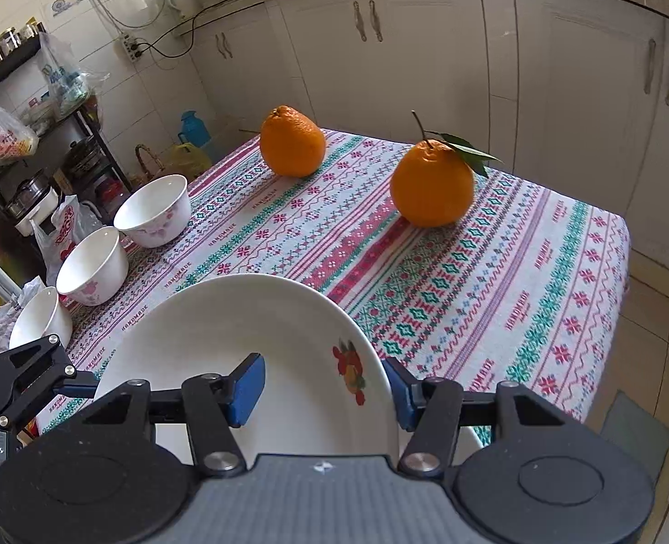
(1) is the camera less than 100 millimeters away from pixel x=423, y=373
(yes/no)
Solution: No
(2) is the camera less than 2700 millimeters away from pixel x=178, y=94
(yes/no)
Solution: Yes
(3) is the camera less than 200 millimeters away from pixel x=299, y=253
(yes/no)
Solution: No
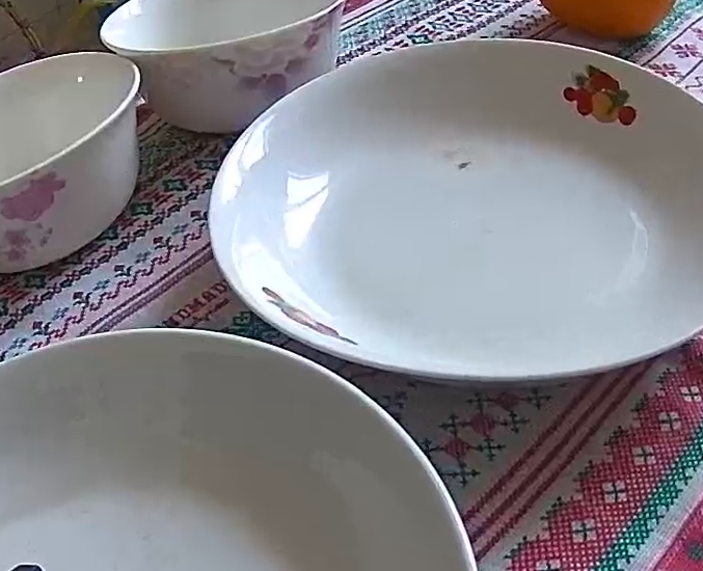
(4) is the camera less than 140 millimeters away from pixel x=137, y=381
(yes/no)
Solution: No
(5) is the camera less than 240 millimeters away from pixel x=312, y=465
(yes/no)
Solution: Yes
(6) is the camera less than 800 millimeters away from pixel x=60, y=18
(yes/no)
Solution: No
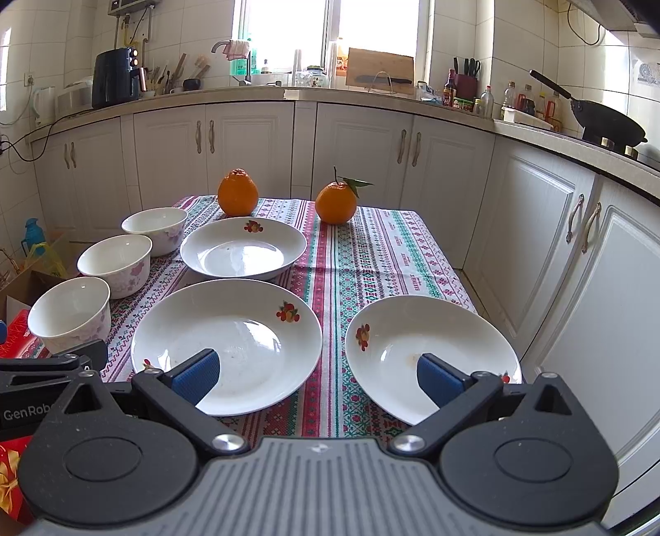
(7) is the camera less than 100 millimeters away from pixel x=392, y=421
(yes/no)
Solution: No
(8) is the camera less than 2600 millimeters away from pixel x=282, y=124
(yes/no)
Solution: Yes
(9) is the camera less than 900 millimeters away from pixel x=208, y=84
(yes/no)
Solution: No
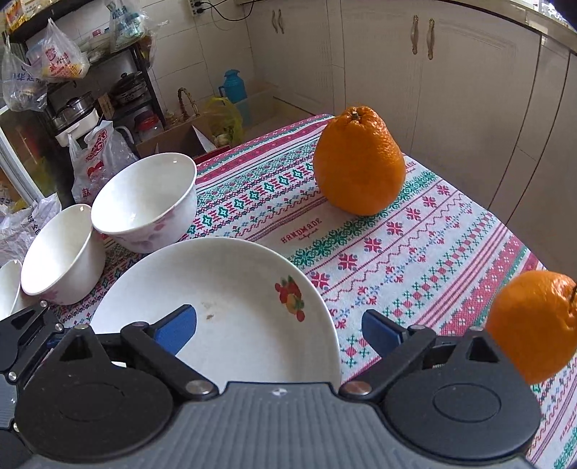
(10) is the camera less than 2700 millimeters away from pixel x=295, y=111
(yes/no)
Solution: Yes
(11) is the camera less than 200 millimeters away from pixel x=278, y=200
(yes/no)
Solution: No
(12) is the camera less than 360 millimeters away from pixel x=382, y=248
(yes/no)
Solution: Yes
